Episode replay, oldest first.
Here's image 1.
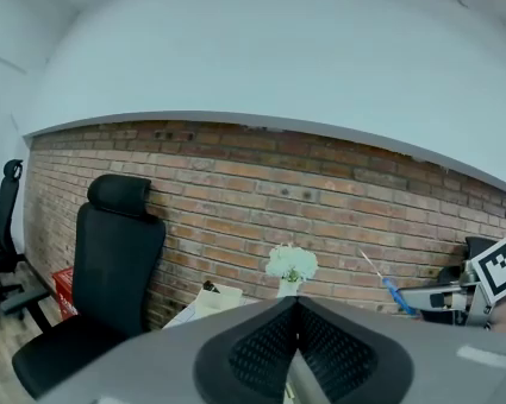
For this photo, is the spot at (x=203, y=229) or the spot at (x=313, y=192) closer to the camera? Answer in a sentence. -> The spot at (x=203, y=229) and the spot at (x=313, y=192) differ in depth, and the closer of them is the spot at (x=313, y=192).
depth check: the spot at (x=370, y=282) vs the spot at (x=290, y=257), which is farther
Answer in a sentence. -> Between the spot at (x=370, y=282) and the spot at (x=290, y=257), the object deeper in the scene is the spot at (x=370, y=282).
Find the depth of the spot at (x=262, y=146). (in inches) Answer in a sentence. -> The estimated depth of the spot at (x=262, y=146) from the camera is 27.5 inches.
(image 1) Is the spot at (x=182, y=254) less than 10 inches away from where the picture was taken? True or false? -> False.
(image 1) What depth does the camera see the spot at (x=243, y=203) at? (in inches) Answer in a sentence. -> The depth of the spot at (x=243, y=203) is 27.9 inches.
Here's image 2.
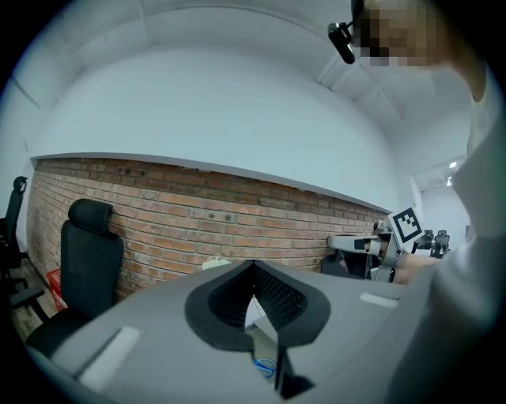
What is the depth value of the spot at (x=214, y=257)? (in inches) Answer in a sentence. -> The photo places the spot at (x=214, y=257) at a depth of 22.3 inches.
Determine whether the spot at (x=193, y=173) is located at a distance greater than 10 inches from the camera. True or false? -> True.
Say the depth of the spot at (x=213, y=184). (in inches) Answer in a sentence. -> Relative to the camera, the spot at (x=213, y=184) sits at a depth of 24.6 inches.
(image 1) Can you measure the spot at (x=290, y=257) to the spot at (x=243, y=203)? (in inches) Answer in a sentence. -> The spot at (x=290, y=257) and the spot at (x=243, y=203) sit about 12.9 inches from each other.
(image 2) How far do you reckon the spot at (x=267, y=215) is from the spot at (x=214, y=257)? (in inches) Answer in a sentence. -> The actual distance between the spot at (x=267, y=215) and the spot at (x=214, y=257) is close to 14.4 inches.
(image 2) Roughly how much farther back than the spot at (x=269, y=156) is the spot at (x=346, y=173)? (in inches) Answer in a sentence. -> The spot at (x=346, y=173) is farther from the camera than the spot at (x=269, y=156) by 5.8 inches.
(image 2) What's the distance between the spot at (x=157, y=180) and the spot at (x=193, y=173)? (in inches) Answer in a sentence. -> Taking depth into account, the spot at (x=157, y=180) and the spot at (x=193, y=173) are 8.4 inches apart.
